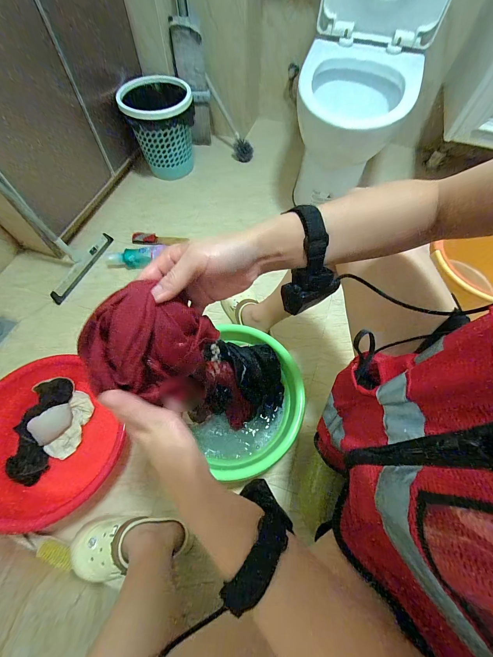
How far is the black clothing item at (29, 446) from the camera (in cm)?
67.5
